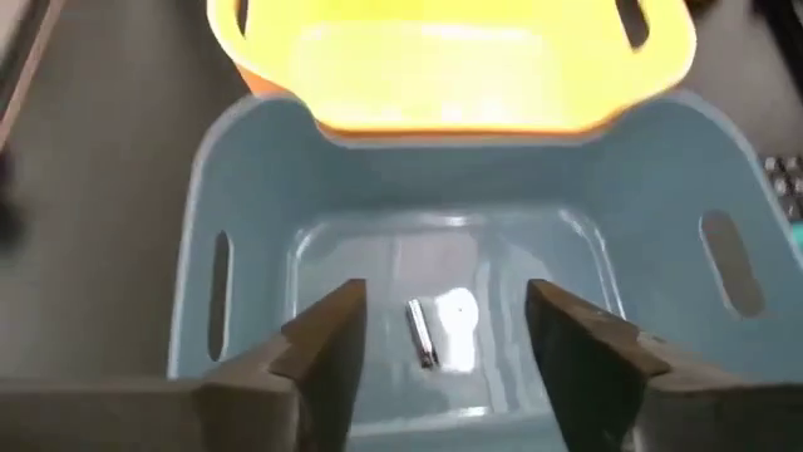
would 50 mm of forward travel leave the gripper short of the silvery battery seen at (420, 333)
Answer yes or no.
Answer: Yes.
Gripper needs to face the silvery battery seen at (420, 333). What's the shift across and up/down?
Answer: 0 mm to the left and 105 mm down.
